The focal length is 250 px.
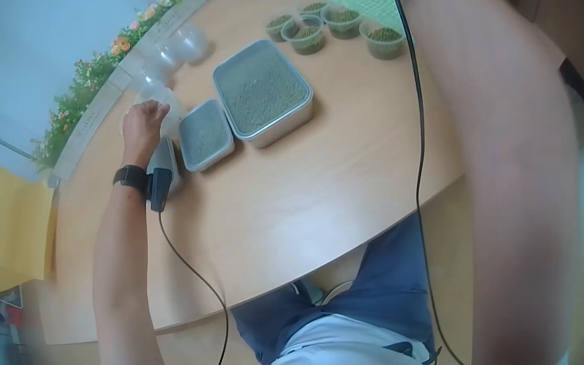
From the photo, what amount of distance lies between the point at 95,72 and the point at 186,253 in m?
0.695

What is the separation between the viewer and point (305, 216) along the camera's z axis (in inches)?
14.60

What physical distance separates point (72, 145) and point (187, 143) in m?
0.611

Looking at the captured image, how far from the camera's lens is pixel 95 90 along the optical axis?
0.600m

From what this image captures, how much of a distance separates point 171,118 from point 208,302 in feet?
1.190

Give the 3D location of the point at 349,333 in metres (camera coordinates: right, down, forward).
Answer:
(0.110, 0.277, 0.384)

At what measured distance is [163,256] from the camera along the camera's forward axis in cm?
40.5

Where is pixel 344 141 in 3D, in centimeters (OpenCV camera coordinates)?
(8.8, -6.8, 40.2)

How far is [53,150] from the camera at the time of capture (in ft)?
1.826

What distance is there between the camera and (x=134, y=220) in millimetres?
305

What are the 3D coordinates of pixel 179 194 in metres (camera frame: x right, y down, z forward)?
(-0.223, 0.027, 0.455)

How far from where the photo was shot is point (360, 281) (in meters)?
0.558

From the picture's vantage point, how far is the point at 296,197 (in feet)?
1.269

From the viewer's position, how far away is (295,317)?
1.680 feet

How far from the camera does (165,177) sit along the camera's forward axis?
0.356 metres
